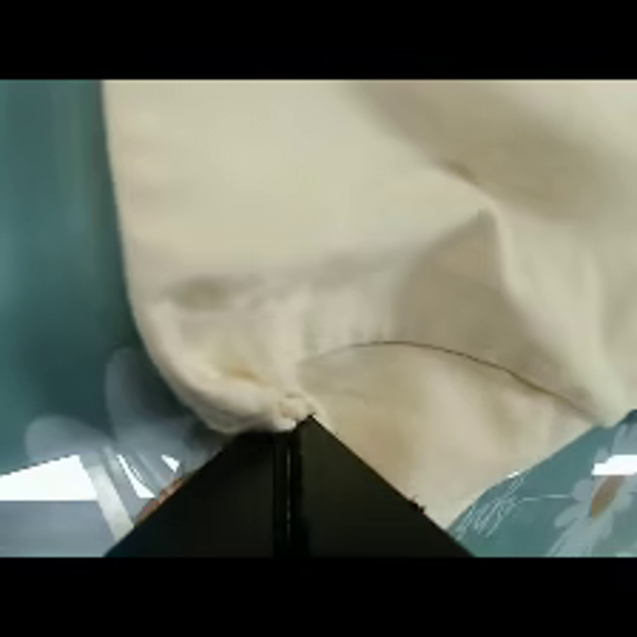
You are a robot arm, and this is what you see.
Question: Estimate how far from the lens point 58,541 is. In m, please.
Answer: 0.150 meters.

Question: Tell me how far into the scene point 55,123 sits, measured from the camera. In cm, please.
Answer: 11.1 centimeters.

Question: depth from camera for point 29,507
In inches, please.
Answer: 5.6 inches.

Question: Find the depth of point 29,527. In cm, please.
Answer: 14.5 centimeters.

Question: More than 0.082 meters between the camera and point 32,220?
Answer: Yes.

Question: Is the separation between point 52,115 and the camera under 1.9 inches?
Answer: No.

